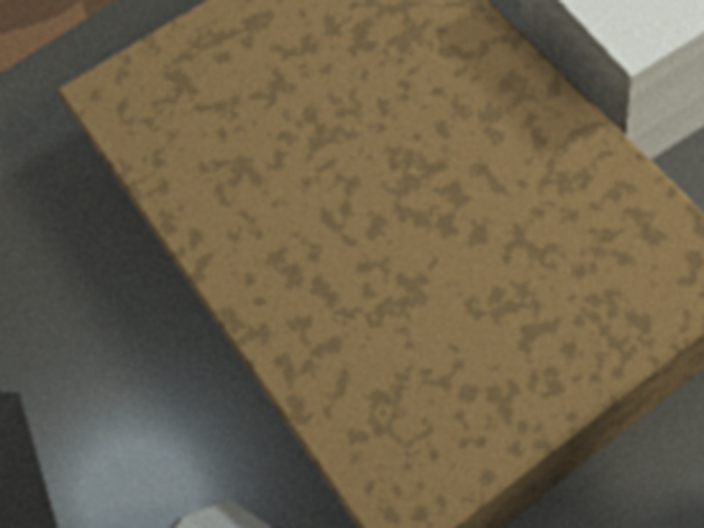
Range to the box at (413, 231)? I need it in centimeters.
The range from the camera to the box at (413, 231) is 15.6 centimeters.
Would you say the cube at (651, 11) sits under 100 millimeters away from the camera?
no
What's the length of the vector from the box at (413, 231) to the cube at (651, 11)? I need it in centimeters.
The vector from the box at (413, 231) to the cube at (651, 11) has a length of 5.0 centimeters.
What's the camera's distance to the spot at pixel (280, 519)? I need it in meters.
Measured from the camera, the spot at pixel (280, 519) is 0.162 meters away.
